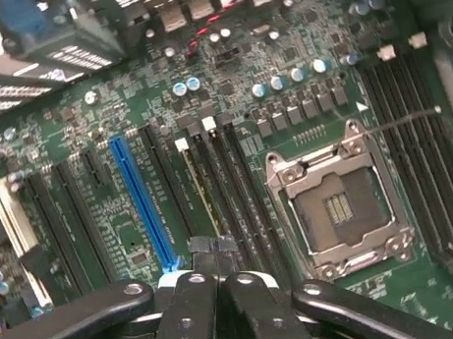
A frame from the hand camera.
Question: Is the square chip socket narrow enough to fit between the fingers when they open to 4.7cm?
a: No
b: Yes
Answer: a

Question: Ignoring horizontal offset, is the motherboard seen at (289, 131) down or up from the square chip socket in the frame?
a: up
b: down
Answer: a

